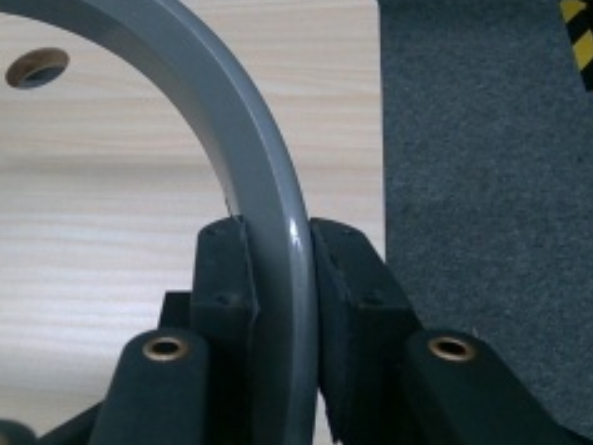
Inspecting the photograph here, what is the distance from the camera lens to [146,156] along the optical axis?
32.4 centimetres

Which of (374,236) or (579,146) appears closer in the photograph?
(374,236)

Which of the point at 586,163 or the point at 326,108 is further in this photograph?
the point at 586,163

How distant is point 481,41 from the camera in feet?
4.501

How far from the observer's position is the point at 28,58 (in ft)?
1.325

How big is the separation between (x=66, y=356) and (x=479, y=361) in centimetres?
22.5

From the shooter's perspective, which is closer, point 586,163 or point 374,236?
point 374,236

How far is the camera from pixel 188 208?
298 mm

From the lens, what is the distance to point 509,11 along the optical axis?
1436mm

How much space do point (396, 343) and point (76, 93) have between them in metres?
0.351

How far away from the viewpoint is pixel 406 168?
45.07 inches

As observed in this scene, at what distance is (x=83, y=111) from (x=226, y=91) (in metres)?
0.280

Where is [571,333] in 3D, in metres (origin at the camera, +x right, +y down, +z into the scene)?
(0.436, 0.179, 0.925)

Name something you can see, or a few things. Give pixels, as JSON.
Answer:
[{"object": "ring", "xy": [268, 178]}]

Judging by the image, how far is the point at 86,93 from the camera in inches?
14.38

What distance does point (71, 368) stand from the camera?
0.798 feet

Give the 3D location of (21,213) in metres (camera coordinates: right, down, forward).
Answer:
(-0.162, -0.005, 0.301)

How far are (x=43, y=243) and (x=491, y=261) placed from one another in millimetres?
868
